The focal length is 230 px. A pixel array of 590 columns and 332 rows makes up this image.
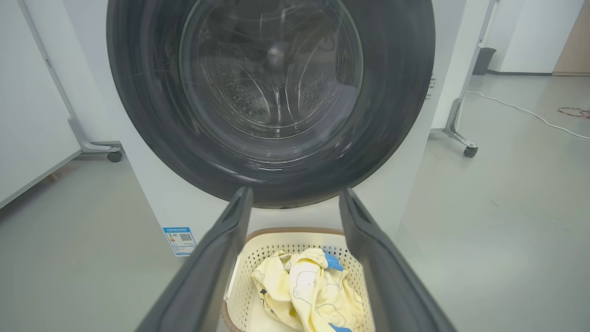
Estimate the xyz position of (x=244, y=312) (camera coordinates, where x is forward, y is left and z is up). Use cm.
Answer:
(46.2, 10.2, -31.2)

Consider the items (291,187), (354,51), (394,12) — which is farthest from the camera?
(291,187)

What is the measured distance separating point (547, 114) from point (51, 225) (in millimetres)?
2811

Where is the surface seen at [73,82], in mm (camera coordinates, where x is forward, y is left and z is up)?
(956, 975, 349)

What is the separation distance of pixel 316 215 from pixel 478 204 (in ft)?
2.09

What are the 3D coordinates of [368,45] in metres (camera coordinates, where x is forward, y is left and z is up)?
(0.333, -0.109, 0.172)

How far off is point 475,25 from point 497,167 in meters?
0.61

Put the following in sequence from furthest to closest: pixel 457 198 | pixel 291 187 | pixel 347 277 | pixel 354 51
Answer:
pixel 457 198 > pixel 347 277 > pixel 291 187 > pixel 354 51

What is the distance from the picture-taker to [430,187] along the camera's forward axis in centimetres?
85.6

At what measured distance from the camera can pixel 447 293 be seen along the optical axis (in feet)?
1.69

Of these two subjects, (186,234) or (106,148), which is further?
(106,148)

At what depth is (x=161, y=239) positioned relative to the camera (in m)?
0.68

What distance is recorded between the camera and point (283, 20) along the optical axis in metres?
0.34

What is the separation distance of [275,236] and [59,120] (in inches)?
45.47

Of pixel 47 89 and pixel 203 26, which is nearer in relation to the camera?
pixel 203 26

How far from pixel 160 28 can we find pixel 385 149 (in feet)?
1.28

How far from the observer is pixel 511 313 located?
469 mm

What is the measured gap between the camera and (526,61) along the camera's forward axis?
8.650 ft

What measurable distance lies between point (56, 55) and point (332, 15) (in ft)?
3.99

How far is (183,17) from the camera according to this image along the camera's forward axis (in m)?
0.32

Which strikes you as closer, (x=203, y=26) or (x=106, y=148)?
(x=203, y=26)

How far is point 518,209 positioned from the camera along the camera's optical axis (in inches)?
28.96

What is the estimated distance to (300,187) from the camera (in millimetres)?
432
